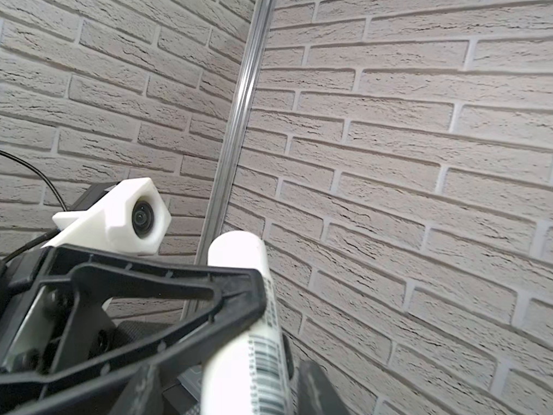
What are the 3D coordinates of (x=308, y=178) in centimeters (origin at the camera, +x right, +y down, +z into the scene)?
(6.2, -6.1, 79.7)

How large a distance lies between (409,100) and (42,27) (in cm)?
64.5

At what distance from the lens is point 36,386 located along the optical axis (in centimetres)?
9.7

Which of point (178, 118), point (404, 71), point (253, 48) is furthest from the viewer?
point (253, 48)

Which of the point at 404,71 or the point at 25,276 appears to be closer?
the point at 25,276

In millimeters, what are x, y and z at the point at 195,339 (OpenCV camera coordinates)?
(-23, 34, 104)

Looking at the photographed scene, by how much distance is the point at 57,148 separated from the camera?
634 millimetres

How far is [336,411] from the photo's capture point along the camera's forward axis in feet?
0.264

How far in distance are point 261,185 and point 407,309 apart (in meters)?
0.403

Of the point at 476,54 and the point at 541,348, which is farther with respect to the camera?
the point at 476,54

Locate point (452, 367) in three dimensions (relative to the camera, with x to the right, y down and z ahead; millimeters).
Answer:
(254, 216, 599)

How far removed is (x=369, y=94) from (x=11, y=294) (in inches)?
27.16

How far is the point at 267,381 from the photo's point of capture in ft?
0.330

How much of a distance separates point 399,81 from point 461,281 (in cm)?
32.6

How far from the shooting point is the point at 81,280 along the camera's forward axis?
0.423 feet

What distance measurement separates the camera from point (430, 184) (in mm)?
632

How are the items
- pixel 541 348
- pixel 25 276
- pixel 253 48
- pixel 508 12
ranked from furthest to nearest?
1. pixel 253 48
2. pixel 508 12
3. pixel 541 348
4. pixel 25 276

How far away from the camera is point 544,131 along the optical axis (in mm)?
538

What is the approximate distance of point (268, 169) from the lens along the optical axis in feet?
2.881

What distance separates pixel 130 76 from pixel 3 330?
2.255 feet

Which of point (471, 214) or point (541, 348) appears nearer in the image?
point (541, 348)

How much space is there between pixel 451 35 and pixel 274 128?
15.40 inches

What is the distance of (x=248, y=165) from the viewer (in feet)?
3.037
